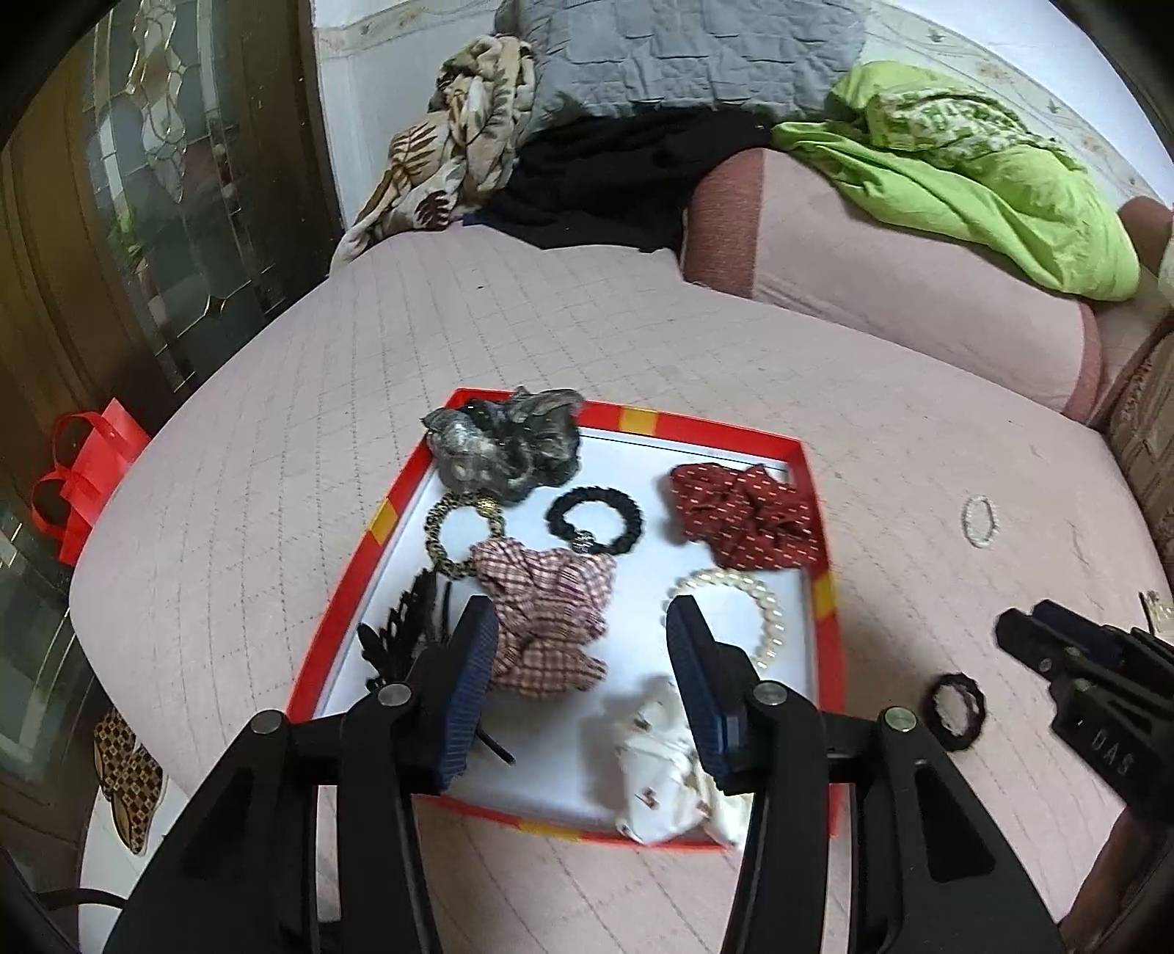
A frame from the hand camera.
The direction the black feathery clip located at (406, 638) must move sideways to be horizontally centred in the image is right.
Since the grey scrunchie located at (506, 449) won't move, the pink bolster located at (881, 277) must go to the left in the image to meet it.
From the camera's view, relative to the pink bolster located at (881, 277), the plaid scrunchie located at (547, 618) is on the left.
To place the black feathery clip located at (406, 638) at the red dotted scrunchie located at (750, 514), the robot would have to move it horizontally to the right in the image.
Taking the white scrunchie located at (667, 769) as reference, the black feathery clip located at (406, 638) appears on the left side in the photo.
